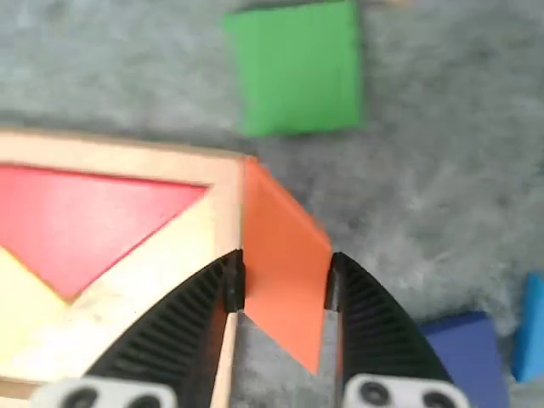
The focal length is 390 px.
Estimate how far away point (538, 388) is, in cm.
16.6
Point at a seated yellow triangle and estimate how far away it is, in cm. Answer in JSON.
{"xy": [29, 305], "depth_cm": 14.5}
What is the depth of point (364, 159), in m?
0.133
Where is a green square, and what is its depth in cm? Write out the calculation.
Pixel: (297, 57)
Opposite edges: (238, 76), (359, 62)
Size in the image = sqrt((359 - 238)**2 + (76 - 62)**2) = 122 px
Actual size ~ 3.6 cm
Distance = focal length * actual size / size in the image = 390 * 3.6 / 122 = 11.5 cm
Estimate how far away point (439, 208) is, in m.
0.138
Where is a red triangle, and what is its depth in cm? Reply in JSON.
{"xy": [69, 224], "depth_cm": 13.3}
